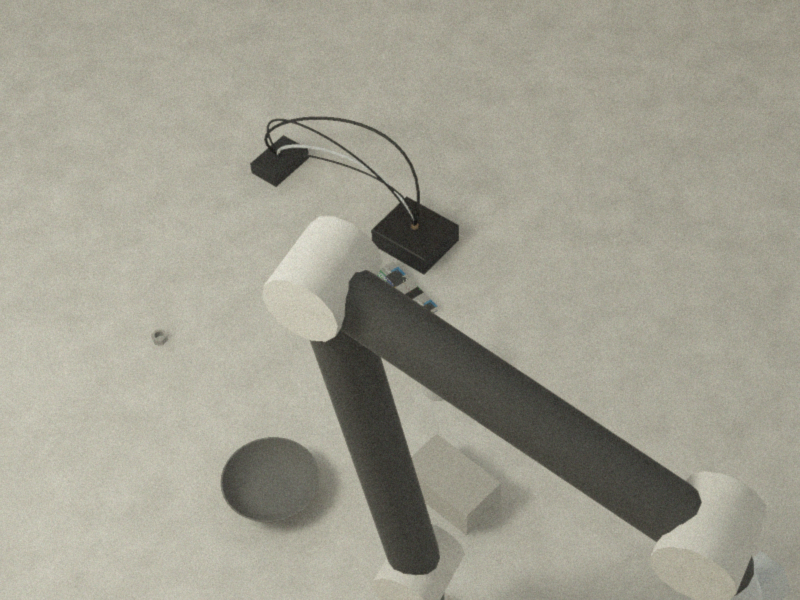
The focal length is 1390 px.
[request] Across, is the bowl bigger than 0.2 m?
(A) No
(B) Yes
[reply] A
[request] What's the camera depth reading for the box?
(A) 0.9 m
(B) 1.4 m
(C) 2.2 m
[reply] C
